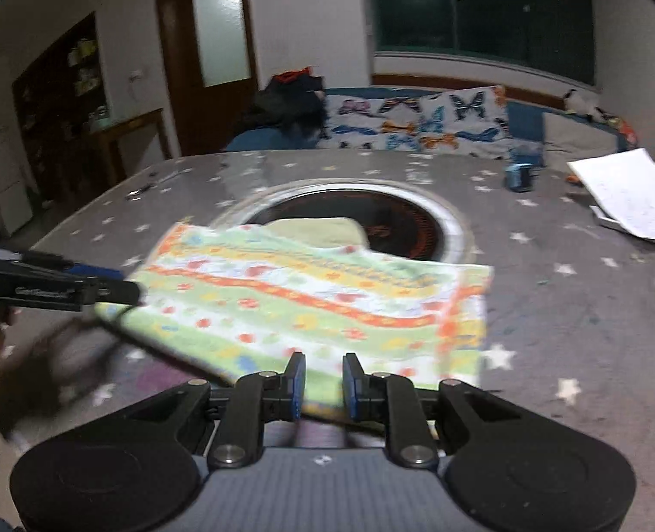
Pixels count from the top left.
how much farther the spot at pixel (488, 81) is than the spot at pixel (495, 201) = 1.597 m
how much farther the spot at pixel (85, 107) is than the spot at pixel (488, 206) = 2.108 m
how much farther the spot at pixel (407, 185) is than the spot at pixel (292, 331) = 0.248 m
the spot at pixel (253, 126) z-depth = 1.561 m
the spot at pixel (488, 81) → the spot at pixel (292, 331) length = 2.678 m
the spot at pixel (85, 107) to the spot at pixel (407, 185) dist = 3.860 m
